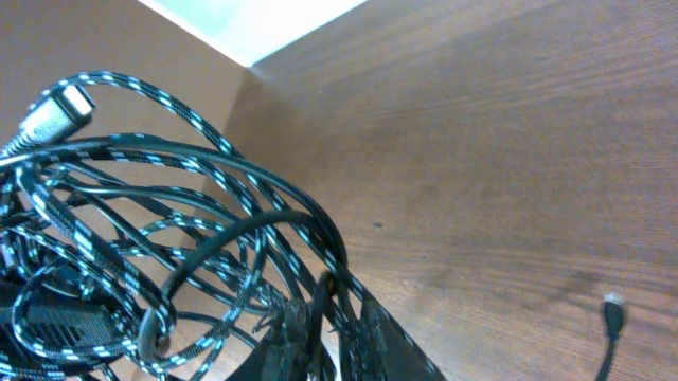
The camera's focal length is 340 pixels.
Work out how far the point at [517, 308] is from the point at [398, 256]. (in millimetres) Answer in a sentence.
From the point at [517, 308] to the point at [398, 256] it is 117mm.
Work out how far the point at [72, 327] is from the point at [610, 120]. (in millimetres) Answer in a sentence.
From the point at [72, 327] to the point at [610, 120] it is 350mm.
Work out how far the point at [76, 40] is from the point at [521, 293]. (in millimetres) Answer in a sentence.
From the point at [76, 40] to the point at [521, 293] it is 840mm.
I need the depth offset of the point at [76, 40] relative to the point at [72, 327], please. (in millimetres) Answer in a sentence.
The depth of the point at [76, 40] exceeds that of the point at [72, 327] by 504mm.
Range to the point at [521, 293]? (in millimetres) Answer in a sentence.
The camera is separated from the point at [521, 293] by 248mm.
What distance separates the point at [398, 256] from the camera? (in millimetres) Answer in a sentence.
The depth of the point at [398, 256] is 339mm.
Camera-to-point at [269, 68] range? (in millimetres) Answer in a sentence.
The z-distance from the camera to the point at [269, 68] is 779mm.
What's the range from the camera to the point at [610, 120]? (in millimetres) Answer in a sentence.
The estimated depth of the point at [610, 120] from the camera is 247mm.
